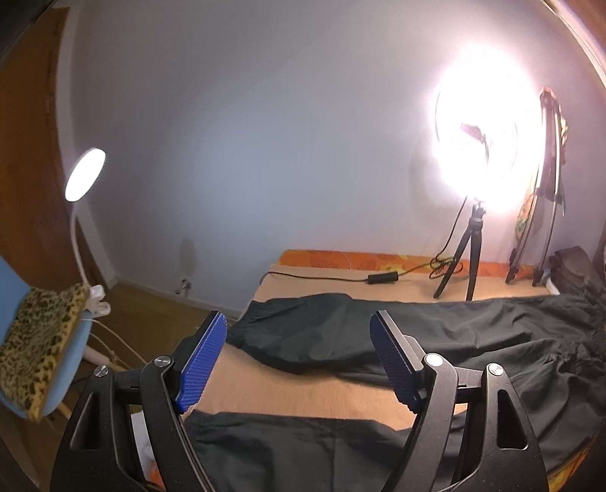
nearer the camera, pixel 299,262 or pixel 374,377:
pixel 374,377
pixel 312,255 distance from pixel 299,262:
5 cm
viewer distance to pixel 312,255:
60 cm
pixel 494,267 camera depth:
46 cm
